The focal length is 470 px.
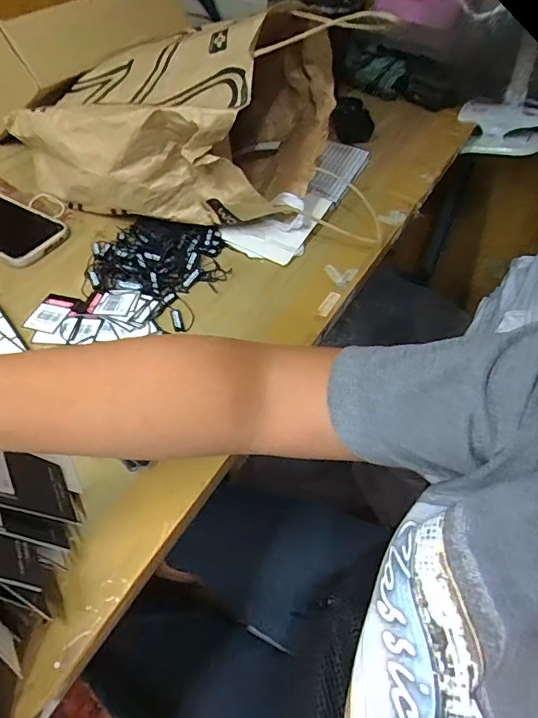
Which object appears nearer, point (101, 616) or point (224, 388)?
point (224, 388)

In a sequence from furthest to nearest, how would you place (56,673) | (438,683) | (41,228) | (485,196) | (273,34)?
(485,196) → (41,228) → (273,34) → (56,673) → (438,683)

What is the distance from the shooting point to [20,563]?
0.863 feet

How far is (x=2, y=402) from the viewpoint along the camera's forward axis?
213 millimetres

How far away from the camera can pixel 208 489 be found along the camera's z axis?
0.363 meters

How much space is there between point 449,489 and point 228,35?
42.7cm

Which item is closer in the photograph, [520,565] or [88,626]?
[520,565]

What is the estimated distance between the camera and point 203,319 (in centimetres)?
47.7

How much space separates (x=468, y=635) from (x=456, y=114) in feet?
2.568

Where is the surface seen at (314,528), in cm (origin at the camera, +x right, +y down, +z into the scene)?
(5.1, 19.0, 53.7)

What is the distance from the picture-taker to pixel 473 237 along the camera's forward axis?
1144 mm

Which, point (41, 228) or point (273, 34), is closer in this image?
point (273, 34)

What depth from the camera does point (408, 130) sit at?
2.394 feet

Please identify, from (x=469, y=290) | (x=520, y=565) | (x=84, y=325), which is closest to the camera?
(x=520, y=565)

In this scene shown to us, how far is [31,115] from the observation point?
0.486 m

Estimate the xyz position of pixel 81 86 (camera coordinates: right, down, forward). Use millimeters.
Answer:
(-218, -317, 542)

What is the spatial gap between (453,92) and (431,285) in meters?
0.513

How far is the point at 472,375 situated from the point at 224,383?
12.9 centimetres

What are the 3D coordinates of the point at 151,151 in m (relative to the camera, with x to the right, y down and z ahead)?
(-0.115, -0.203, 0.459)

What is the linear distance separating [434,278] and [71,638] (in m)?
1.140

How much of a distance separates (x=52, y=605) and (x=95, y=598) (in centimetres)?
2.7

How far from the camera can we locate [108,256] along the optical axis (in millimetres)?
512

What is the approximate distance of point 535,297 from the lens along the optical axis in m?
0.724
